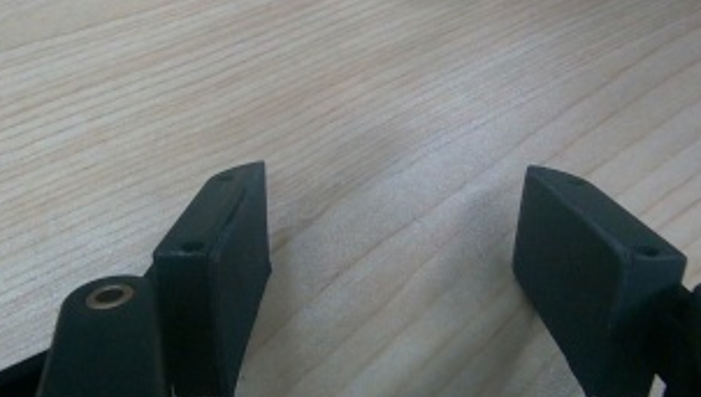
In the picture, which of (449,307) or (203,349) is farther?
(449,307)

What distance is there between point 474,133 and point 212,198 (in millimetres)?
71

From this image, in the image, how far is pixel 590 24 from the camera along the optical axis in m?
0.14

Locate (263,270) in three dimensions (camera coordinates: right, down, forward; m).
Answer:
(-0.018, 0.015, 0.106)

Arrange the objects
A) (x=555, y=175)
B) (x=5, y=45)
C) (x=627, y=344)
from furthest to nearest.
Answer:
(x=5, y=45)
(x=555, y=175)
(x=627, y=344)

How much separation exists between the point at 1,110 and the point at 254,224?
0.291ft

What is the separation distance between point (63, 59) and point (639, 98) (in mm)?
156

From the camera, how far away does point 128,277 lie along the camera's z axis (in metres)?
0.07

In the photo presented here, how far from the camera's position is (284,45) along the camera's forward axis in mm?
140

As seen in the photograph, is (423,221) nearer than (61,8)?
Yes

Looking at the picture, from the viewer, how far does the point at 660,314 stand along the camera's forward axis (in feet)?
0.23

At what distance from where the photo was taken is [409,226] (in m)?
0.12

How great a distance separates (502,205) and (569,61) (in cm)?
5.1

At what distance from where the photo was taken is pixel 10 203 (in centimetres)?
11.6

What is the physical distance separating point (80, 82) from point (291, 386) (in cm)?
9.7

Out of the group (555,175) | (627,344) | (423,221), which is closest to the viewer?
(627,344)

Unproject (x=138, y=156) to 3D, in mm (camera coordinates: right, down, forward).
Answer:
(-52, -10, 123)

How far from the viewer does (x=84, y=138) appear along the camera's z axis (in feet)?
0.41

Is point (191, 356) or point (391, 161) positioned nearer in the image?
point (191, 356)

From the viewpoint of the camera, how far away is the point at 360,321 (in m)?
0.10

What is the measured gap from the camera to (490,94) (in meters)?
0.13

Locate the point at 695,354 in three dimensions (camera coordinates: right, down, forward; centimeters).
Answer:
(4.2, 1.9, 6.1)
